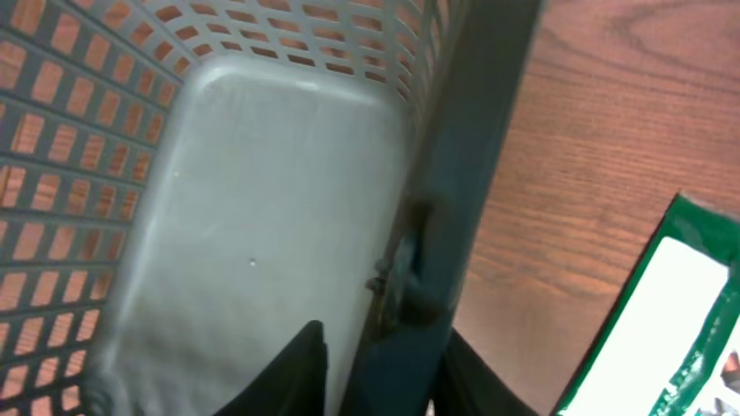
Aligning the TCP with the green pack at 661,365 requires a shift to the right.
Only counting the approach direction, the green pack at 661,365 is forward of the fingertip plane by 149 mm.
